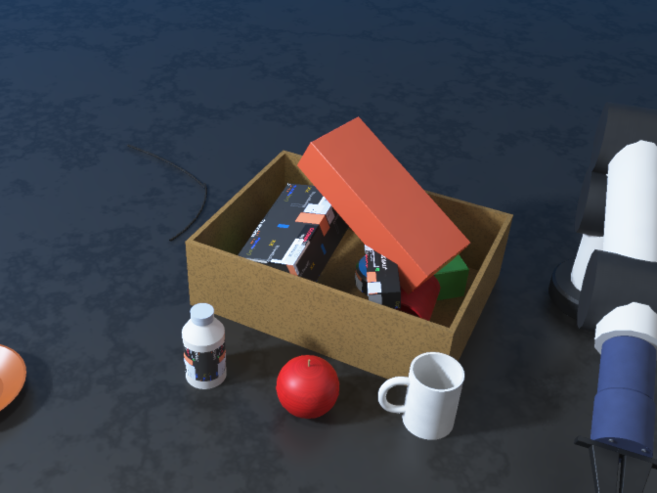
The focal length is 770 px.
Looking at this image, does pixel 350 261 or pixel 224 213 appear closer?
pixel 224 213

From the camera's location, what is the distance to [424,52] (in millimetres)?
1988

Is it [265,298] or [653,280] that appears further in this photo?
[265,298]

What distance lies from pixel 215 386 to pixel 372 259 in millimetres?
279

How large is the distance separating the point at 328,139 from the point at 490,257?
286mm

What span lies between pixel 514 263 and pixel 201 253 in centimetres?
52.9

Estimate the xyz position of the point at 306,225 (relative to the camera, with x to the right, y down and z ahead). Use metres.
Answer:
(-0.032, -0.030, 1.107)

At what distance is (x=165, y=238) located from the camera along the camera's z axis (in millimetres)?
1296

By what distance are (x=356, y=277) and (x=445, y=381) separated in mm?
261

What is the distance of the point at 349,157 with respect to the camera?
1099mm

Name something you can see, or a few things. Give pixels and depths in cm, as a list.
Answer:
- bottle (204, 348): 98.6 cm
- box (382, 202): 108.1 cm
- mug (424, 402): 94.7 cm

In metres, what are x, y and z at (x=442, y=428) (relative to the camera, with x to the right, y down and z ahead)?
(0.144, 0.230, 0.975)

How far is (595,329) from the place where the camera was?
3.048 feet

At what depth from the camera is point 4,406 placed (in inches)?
37.66

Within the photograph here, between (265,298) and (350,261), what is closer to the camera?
(265,298)

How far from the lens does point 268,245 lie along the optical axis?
1.100 m

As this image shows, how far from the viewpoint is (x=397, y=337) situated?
1.014 m

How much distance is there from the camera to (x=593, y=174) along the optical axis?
1.090 m
